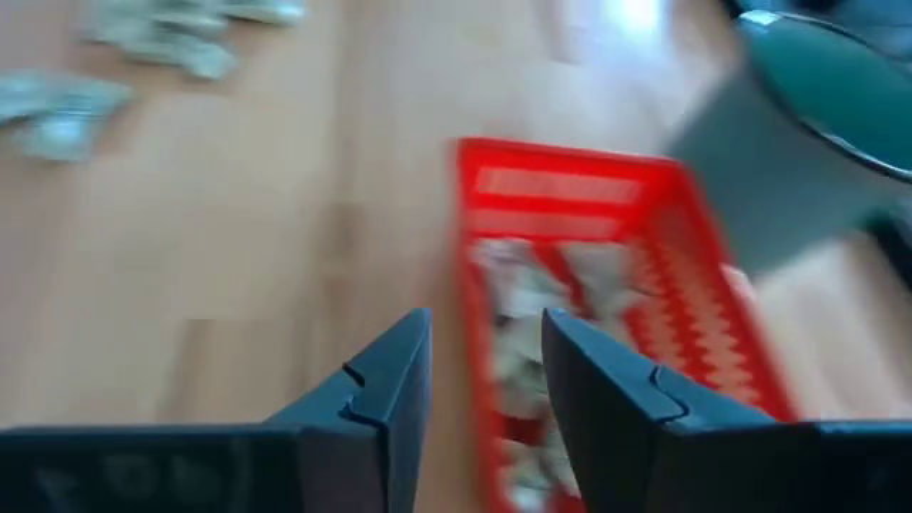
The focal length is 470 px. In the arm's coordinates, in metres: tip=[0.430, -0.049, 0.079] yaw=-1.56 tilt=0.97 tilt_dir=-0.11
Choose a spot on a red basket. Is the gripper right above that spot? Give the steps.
Red basket: pixel (546, 194)
Where the gripper would land: (464, 386)
Error right in the image ≈ 0.042 m
Error up in the image ≈ 0.098 m
Image right, in the arm's axes = (cos(yaw), sin(yaw)) = (cos(-1.56), sin(-1.56)) = (0.011, -1.000)
Image up, in the arm's axes = (-sin(yaw), cos(yaw)) = (1.000, 0.011)
Move = error right · image right + error up · image up = 0.042 · (0.011, -1.000) + 0.098 · (1.000, 0.011) = (0.098, -0.041) m
Target = tip + move = (0.430, -0.049) + (0.098, -0.041) = (0.528, -0.090) m
Distance to move = √(0.098² + (-0.041)²) = 0.106 m
Lined up (within 0.02 m)? 0.106 ≥ 0.02, so no
